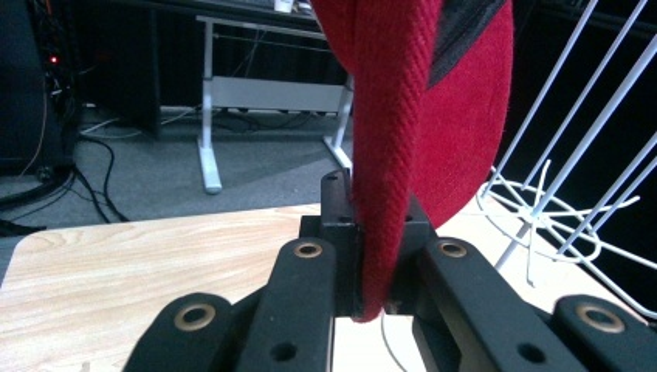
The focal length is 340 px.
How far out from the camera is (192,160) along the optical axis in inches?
64.37

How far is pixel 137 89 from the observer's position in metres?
1.42

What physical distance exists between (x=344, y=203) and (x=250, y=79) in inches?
65.75

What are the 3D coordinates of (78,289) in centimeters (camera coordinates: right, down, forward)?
(-26.6, 10.9, 35.5)

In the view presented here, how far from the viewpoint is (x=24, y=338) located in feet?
1.00

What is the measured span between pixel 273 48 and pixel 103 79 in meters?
0.82

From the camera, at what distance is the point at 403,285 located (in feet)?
0.27

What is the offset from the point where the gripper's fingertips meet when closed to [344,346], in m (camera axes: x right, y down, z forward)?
(0.008, 0.175, 0.259)

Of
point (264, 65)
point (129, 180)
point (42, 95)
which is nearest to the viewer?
point (42, 95)

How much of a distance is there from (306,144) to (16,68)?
4.248ft

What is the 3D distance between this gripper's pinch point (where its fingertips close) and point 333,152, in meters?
1.88

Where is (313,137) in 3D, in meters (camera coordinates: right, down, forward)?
(-0.093, -0.312, 2.126)

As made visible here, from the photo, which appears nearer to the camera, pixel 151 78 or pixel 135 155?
pixel 151 78

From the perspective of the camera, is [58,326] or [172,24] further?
[172,24]

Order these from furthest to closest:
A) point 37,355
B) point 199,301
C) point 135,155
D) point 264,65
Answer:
point 264,65, point 135,155, point 37,355, point 199,301

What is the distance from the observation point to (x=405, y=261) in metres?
0.08

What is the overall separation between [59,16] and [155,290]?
163.8 cm

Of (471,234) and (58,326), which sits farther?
(471,234)

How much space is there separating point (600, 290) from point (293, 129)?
1831 mm

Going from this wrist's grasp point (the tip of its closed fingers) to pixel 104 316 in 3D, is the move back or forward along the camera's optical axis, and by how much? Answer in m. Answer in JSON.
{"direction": "forward", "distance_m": 0.225}

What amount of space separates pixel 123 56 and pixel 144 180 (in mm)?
520

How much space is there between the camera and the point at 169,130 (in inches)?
71.12

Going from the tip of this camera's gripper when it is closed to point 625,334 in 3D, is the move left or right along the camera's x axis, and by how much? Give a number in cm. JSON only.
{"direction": "right", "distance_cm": 3.7}

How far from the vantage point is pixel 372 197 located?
0.249 feet

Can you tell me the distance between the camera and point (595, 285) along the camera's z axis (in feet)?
1.84

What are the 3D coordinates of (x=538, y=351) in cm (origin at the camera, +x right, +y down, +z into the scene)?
(3.1, 2.4, 4.9)

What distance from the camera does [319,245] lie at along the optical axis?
7.6 cm
